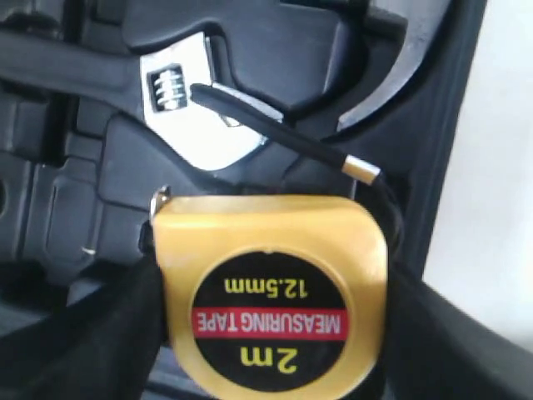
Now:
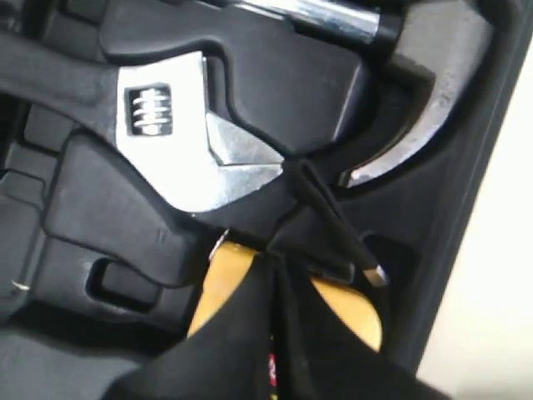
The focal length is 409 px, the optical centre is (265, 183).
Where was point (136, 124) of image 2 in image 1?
[158, 102]
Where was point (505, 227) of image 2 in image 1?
[499, 153]
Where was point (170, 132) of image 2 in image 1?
[186, 105]
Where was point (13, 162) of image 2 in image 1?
[71, 149]
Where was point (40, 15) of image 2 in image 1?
[75, 25]
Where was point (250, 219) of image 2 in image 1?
[261, 170]
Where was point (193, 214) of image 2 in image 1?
[215, 173]
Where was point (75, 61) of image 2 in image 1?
[105, 57]
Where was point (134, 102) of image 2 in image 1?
[155, 84]
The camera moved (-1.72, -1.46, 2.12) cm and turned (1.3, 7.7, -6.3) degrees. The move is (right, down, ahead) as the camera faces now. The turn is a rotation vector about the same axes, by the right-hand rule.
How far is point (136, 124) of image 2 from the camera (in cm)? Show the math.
In image 1: (158, 102)
Lens distortion: small
With the camera's turn undone = (158, 102) rotated by (-1.3, -7.7, 6.3) degrees = (107, 93)
Parallax in y = 93 - 124 = -31 px
Pixels from centre = 93 - 183 = -90 px
Depth = (focal length × move down - pixels from centre × move ahead) / parallax = (409 × (-1.46) - (-90) × 2.12) / (-31) = (-597.14 - (-190.8)) / (-31) = -406.34 / (-31) = 13.1 cm
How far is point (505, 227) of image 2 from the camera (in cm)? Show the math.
In image 1: (499, 153)
Lens distortion: small
With the camera's turn undone = (499, 153) rotated by (-1.3, -7.7, 6.3) degrees = (432, 185)
Parallax in x = 432 - 505 = -73 px
Pixels from centre = 432 - 265 = 167 px
Depth = (focal length × move right - pixels from centre × move ahead) / parallax = (409 × (-1.72) - 167 × 2.12) / (-73) = (-703.48 - 354.04) / (-73) = -1057.52 / (-73) = 14.5 cm
